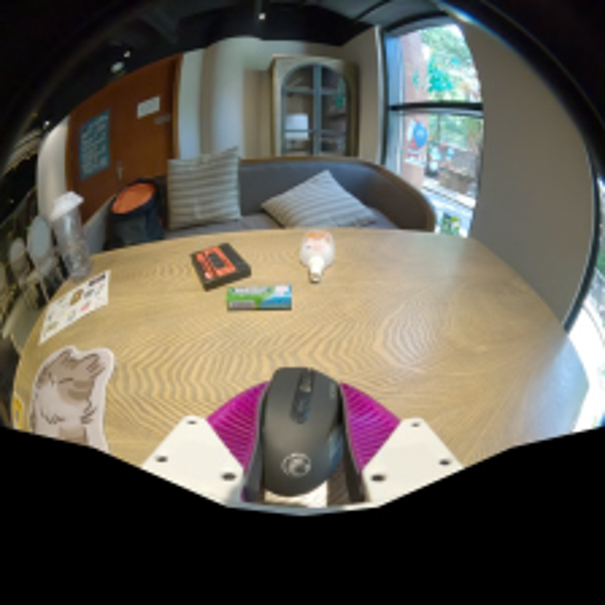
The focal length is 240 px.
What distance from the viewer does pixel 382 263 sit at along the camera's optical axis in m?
0.419

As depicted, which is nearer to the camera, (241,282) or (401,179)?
(241,282)

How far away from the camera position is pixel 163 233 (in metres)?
1.112

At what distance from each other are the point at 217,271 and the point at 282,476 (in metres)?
0.322

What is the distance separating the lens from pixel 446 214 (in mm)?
1353

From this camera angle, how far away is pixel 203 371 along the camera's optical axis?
230 mm

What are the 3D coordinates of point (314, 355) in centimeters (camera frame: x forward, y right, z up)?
(25.3, 1.3, -5.8)

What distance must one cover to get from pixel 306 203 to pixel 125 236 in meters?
0.975

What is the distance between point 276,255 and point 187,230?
3.129ft

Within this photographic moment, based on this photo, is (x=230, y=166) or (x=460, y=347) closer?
(x=460, y=347)

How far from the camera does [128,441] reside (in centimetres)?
14.9

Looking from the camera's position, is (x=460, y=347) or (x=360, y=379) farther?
(x=460, y=347)

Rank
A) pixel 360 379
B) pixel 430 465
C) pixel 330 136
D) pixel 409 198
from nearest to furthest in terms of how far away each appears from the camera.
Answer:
pixel 430 465, pixel 360 379, pixel 409 198, pixel 330 136

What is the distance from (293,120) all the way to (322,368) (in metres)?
2.335

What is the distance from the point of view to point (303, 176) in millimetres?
1254

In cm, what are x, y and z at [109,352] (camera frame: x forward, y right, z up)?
(23.1, -26.1, -6.9)

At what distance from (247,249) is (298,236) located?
0.396 feet

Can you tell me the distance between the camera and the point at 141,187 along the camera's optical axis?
40.80 inches

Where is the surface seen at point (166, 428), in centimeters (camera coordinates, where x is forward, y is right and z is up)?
(17.2, -13.0, -12.0)

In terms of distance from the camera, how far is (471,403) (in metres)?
0.191

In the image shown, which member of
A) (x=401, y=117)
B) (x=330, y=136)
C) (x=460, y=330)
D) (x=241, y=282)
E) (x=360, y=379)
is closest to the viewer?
(x=360, y=379)

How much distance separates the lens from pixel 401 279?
379 mm

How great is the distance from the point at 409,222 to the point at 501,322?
98.7cm
